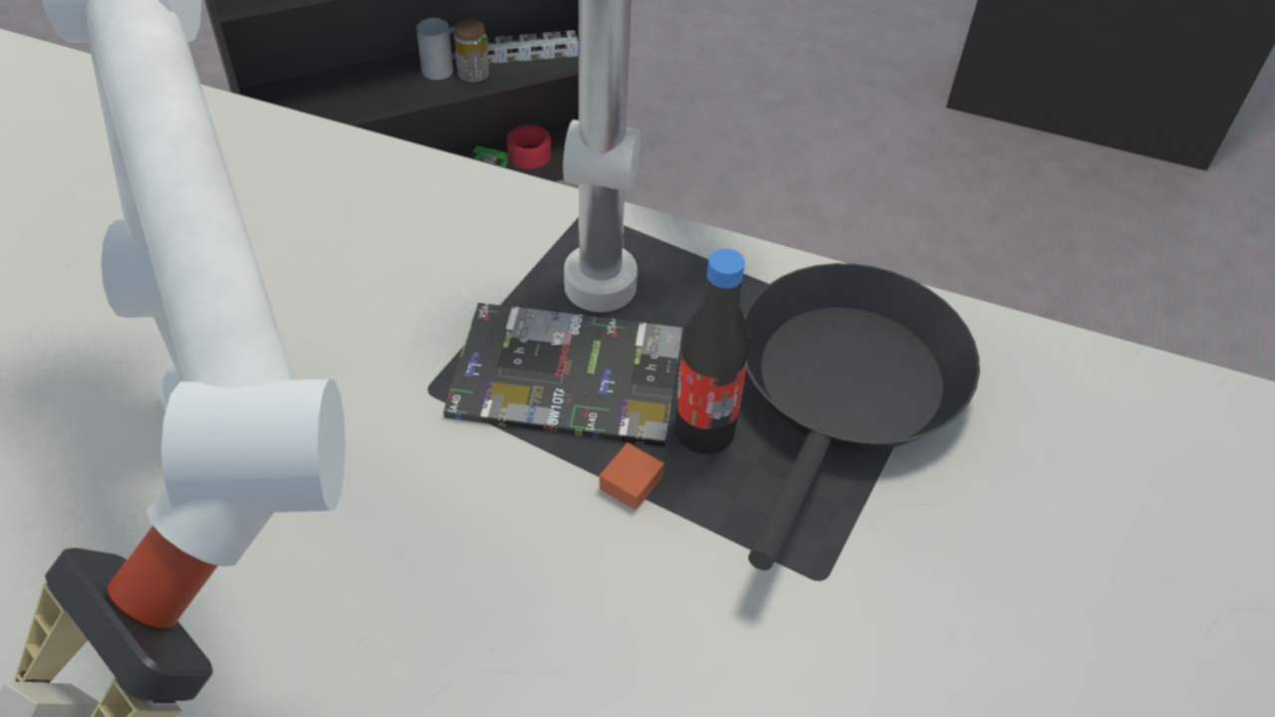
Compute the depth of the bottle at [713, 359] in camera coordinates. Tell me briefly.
It's 98.0 cm away.
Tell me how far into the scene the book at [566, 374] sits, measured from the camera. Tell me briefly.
It's roughly 113.1 cm from the lens.
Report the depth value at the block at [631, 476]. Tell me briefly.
103.8 cm.
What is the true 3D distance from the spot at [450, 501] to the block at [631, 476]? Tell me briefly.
They're about 16.9 cm apart.
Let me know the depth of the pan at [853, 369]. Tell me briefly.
Somewhere near 115.7 cm.
